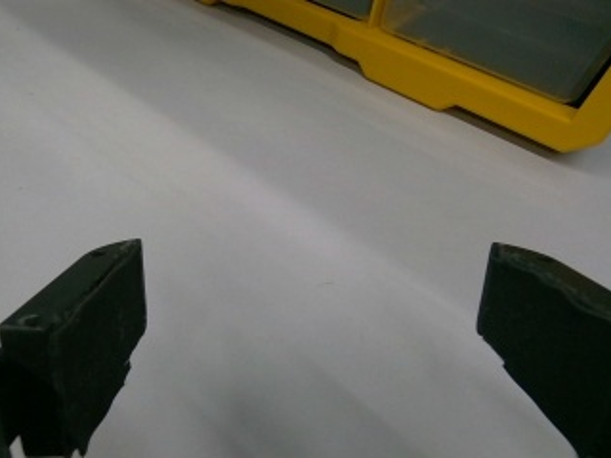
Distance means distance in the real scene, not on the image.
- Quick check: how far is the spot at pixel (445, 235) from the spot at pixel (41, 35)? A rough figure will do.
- 27 cm
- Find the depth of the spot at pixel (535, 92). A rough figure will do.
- 22 cm
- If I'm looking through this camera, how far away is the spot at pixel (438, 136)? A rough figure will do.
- 23 cm
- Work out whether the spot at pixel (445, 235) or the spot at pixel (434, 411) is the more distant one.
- The spot at pixel (445, 235)
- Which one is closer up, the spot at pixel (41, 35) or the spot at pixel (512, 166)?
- The spot at pixel (512, 166)
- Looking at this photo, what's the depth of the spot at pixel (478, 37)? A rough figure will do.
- 22 cm
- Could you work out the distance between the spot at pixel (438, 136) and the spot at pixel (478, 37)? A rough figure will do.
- 5 cm
